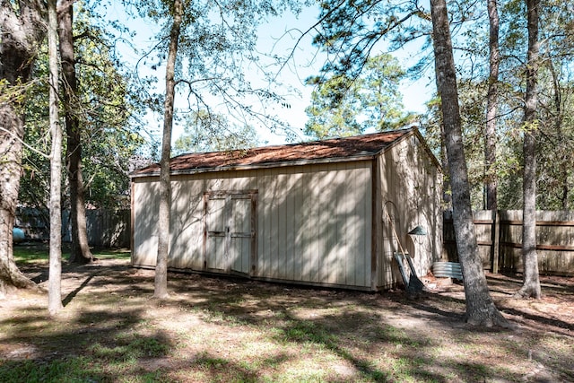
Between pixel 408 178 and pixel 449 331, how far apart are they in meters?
4.36

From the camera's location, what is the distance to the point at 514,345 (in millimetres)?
4793

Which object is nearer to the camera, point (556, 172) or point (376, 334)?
point (376, 334)

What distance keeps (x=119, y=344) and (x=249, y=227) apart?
4969mm

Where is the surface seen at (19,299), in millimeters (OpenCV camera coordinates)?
(-4354, 1750, 6602)

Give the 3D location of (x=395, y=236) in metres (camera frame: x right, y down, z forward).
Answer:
(2.21, 0.92, 8.30)

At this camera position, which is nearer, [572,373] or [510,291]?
[572,373]

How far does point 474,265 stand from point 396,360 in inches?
87.1

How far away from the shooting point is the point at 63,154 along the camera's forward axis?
1552 cm

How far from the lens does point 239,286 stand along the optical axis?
28.9ft

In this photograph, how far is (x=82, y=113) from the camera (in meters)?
6.36

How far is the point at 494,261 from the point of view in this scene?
10812mm

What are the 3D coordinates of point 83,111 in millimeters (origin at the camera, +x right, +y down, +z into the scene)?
(-3190, -1254, 6375)

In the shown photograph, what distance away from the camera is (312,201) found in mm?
8469

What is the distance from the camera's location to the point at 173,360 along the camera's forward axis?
418cm

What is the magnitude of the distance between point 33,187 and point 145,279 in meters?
10.8

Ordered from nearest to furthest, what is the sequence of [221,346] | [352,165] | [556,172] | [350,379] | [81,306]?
[350,379]
[221,346]
[81,306]
[352,165]
[556,172]

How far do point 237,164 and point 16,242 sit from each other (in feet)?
48.4

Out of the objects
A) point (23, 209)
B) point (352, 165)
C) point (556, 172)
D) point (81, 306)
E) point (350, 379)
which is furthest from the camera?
point (23, 209)

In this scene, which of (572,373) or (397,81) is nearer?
(572,373)

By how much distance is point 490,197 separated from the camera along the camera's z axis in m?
13.3

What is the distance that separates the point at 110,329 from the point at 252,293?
124 inches

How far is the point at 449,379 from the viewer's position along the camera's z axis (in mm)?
3756
